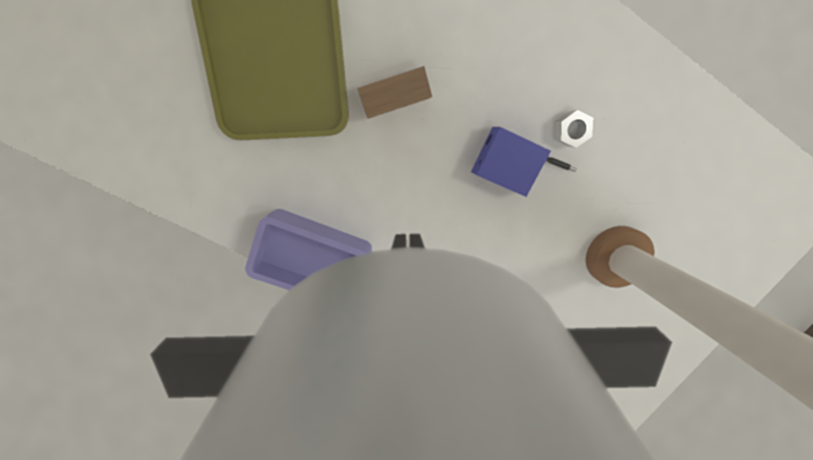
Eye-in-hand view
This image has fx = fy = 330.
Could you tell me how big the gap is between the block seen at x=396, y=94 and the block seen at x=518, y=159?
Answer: Roughly 3 in
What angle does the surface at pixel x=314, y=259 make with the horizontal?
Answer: Roughly 0 deg
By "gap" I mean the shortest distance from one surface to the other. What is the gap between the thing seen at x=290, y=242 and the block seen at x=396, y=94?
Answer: Roughly 6 in
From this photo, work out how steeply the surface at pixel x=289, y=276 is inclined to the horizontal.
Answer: Roughly 89 deg
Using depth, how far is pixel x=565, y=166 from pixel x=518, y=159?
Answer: Roughly 3 in
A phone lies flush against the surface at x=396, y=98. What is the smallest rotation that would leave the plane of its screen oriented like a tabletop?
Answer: Roughly 0 deg
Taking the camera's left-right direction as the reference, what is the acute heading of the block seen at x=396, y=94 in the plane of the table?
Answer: Roughly 17 deg
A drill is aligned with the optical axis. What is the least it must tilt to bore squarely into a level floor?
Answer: Roughly 18 deg
